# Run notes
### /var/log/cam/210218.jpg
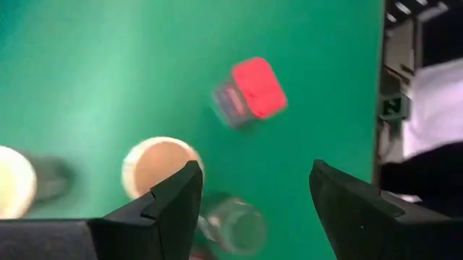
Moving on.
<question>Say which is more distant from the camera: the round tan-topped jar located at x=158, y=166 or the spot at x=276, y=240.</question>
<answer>My answer is the spot at x=276, y=240.</answer>
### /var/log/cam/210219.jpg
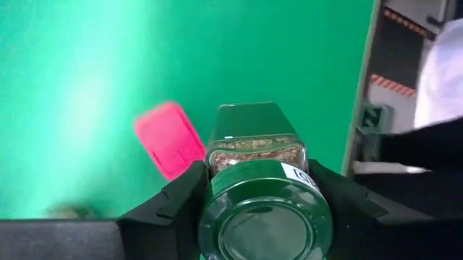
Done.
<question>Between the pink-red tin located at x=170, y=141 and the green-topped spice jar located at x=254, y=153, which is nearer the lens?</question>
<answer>The green-topped spice jar.</answer>
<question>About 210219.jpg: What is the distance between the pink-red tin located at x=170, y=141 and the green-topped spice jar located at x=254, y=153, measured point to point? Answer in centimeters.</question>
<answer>Close to 14.6cm.</answer>
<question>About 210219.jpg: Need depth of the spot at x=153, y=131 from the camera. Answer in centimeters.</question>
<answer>Somewhere near 21.7cm.</answer>
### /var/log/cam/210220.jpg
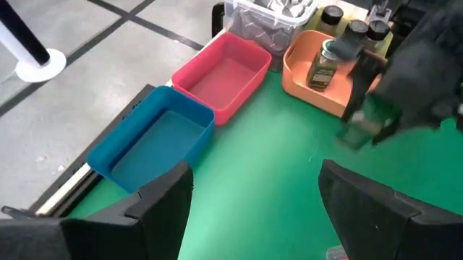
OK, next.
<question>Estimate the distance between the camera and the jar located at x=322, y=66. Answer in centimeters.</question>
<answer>Maybe 46.5cm.</answer>
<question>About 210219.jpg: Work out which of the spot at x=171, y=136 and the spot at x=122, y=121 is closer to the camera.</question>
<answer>The spot at x=171, y=136, it seems.</answer>
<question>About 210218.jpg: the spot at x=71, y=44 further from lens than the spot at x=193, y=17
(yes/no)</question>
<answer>No.</answer>
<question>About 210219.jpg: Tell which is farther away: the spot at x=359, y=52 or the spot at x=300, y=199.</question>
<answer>It's the spot at x=359, y=52.</answer>
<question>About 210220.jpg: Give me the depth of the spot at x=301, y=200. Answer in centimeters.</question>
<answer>I'd estimate 40.9cm.</answer>
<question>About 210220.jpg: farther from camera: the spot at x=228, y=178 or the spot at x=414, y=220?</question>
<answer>The spot at x=228, y=178 is further away.</answer>
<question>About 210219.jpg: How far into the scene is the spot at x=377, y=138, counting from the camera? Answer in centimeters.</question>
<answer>Somewhere near 38.8cm.</answer>
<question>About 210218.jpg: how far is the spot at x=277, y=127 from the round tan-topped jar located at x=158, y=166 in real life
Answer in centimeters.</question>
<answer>23.2cm</answer>
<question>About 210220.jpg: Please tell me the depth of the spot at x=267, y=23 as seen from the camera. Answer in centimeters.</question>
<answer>Approximately 46.0cm.</answer>
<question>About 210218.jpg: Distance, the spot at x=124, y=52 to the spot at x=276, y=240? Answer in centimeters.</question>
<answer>Best guess: 34.0cm.</answer>
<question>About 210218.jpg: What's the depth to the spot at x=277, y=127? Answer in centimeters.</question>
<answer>Roughly 37.7cm from the viewpoint.</answer>
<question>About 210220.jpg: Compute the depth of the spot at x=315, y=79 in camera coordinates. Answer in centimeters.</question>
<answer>49.6cm from the camera.</answer>
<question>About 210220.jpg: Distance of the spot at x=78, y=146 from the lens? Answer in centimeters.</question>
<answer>141.1cm or so.</answer>
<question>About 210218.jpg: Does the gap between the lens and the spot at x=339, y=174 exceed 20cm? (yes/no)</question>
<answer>No.</answer>
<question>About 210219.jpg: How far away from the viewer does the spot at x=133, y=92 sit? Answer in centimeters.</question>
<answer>28.6cm or so.</answer>
